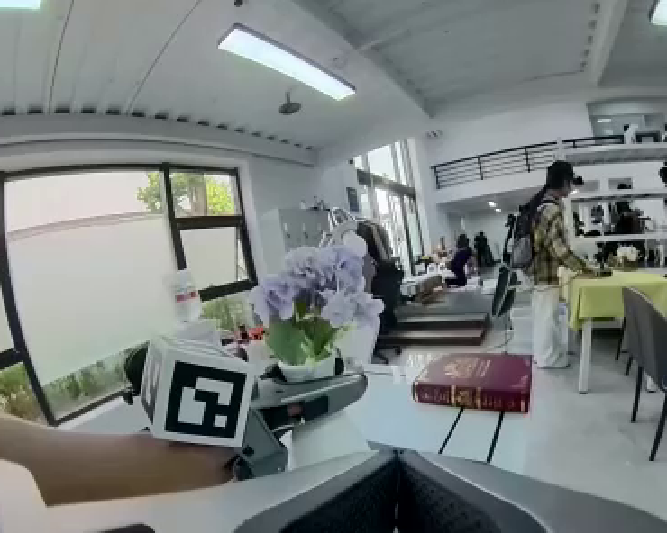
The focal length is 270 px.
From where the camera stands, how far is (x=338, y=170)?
4525mm

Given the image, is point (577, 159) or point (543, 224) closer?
point (543, 224)

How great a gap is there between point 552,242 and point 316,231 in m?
2.56

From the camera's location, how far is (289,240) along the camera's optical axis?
3.14 metres

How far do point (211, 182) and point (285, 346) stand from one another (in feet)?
12.17

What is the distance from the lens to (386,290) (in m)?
2.91

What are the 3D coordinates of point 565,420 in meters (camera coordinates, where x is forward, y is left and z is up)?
(1.053, -1.337, -0.875)

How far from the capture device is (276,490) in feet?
0.21

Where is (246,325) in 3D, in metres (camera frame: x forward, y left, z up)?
(3.534, 1.146, -0.723)

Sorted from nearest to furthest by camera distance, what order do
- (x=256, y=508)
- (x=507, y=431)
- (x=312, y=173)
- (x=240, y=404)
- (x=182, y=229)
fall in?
(x=256, y=508) → (x=240, y=404) → (x=507, y=431) → (x=182, y=229) → (x=312, y=173)

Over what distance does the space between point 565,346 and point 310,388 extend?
2.31m

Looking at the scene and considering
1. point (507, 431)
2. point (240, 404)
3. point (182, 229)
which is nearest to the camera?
point (240, 404)

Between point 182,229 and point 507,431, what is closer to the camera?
point 507,431

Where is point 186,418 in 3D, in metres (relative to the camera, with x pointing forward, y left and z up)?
(0.168, 0.107, -0.099)

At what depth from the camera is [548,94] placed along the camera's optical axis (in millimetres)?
2205

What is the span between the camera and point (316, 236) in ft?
11.23

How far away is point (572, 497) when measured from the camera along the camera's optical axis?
0.04 meters

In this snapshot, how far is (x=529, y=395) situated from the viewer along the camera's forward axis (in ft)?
1.12

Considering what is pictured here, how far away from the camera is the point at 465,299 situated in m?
3.43

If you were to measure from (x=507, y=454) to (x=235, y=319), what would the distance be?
3.53 meters

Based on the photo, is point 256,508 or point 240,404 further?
point 240,404

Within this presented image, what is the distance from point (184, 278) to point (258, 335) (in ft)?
3.40

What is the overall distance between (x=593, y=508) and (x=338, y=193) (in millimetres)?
4621
